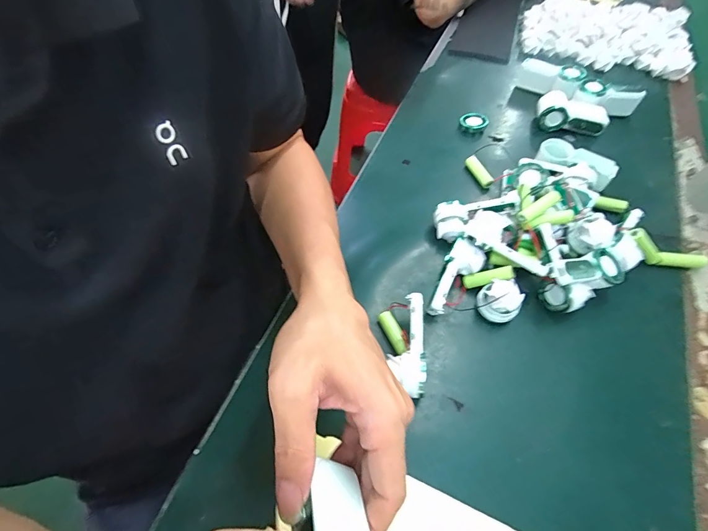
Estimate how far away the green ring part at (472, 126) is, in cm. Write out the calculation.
Edges: (458, 124), (488, 124)
Actual size ≈ 4.6 cm
Size in the image = 488 - 458 = 30 px
Focal length ≈ 370 px
Distance = focal length * actual size / size in the image = 370 * 4.6 / 30 = 56.7 cm
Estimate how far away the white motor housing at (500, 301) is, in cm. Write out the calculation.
Edges: (476, 298), (524, 298)
Actual size ≈ 5.1 cm
Size in the image = 524 - 476 = 48 px
Distance = focal length * actual size / size in the image = 370 * 5.1 / 48 = 39.3 cm
